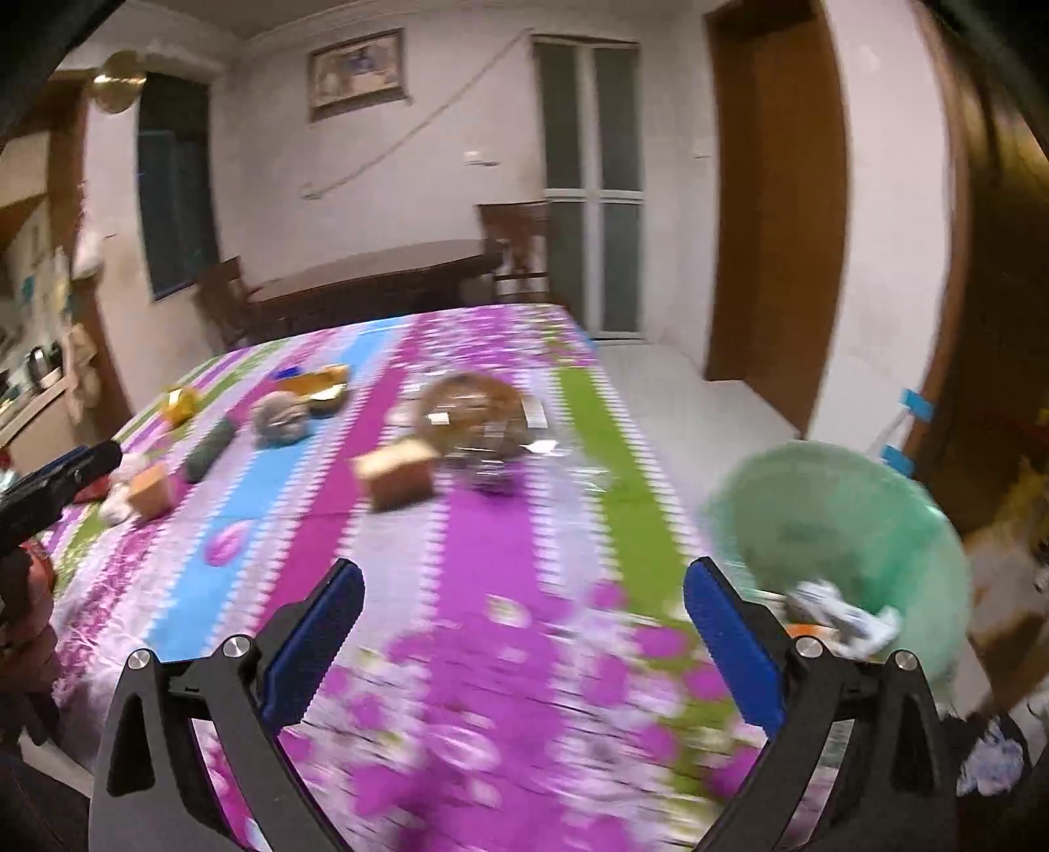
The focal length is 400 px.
[request] In a list sorted by decreasing x-coordinate, would an object exactly at the image centre come before or after the green lined bin at <846, 525>?
[reply] After.
[request] Should a rope on the green lined bin at <846, 525> be pulled rightwards to centre it in the frame?
[reply] No.
